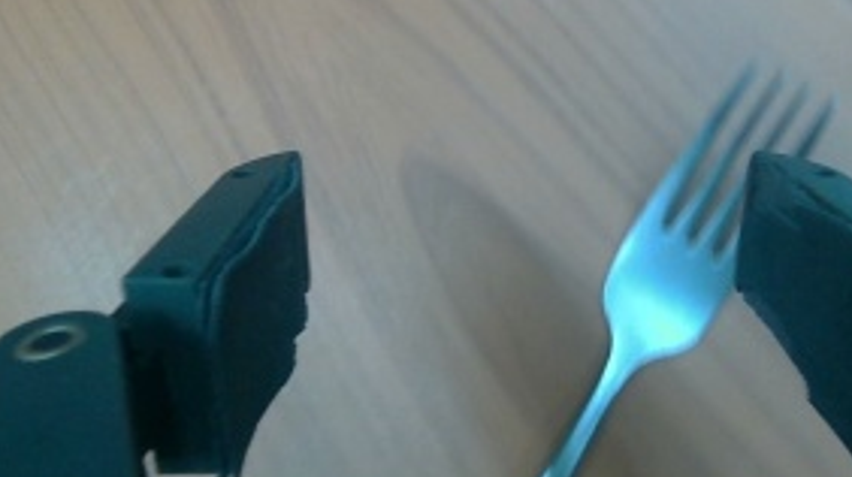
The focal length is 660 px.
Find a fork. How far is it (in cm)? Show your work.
Pixel: (666, 285)
Opposite edges: (607, 272), (707, 322)
Size in the image = √((707 − 607)² + (322 − 272)²) = 112 px
Actual size ≈ 2.4 cm
Depth = focal length × actual size / size in the image = 660 × 2.4 / 112 = 14.1 cm
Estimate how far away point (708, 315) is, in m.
0.14
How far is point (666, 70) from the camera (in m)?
0.16
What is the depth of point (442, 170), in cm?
15.8
